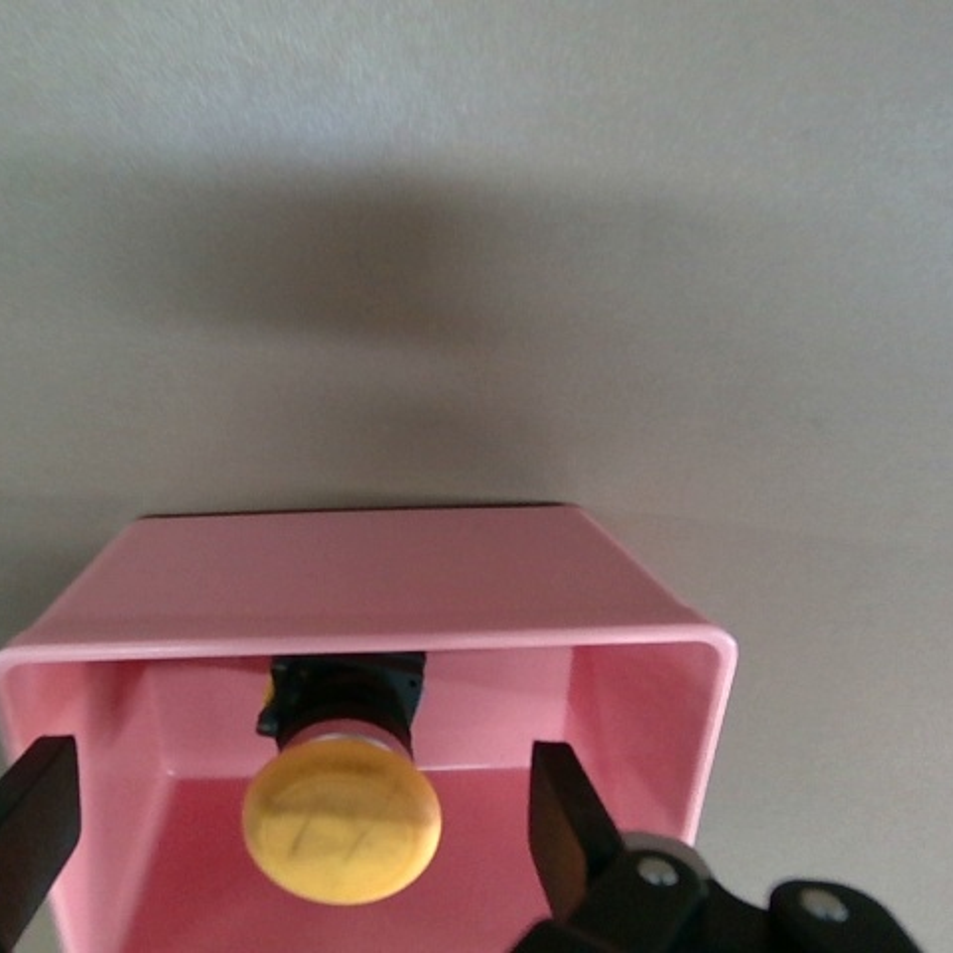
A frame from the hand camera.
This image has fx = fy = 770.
Estimate the straight-line distance from the gripper tips to the open pink plastic bin located at x=358, y=596. Use centimeters. Round it.
Answer: 4 centimeters, roughly.
Determine whether the orange-yellow mushroom-cap push button located at x=340, y=828 is within 5 centimeters of the end-effector fingertips. (Y/N)
Answer: Y.
